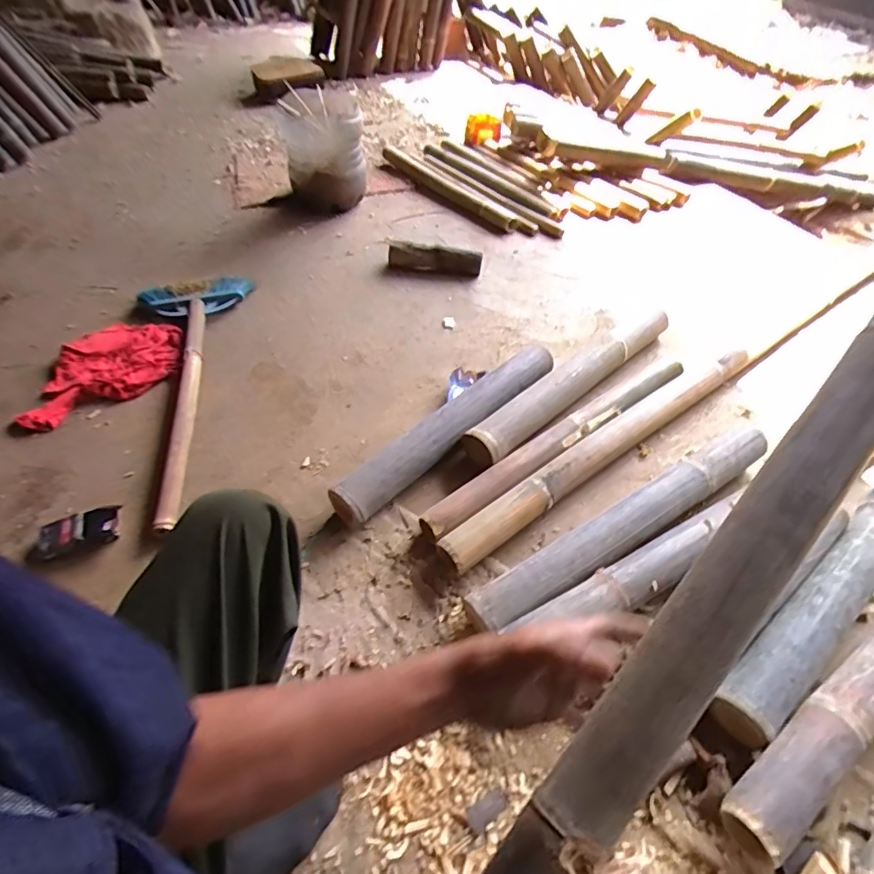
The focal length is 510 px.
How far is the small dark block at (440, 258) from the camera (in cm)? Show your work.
Edges: (388, 255), (481, 264)
Physical size ≈ 25.8 cm
Size in pixels = √((481 − 388)² + (264 − 255)²) = 93 px
Distance = focal length × physical size ÷ size in pixels = 510 × 25.8 ÷ 93 = 141.5 cm
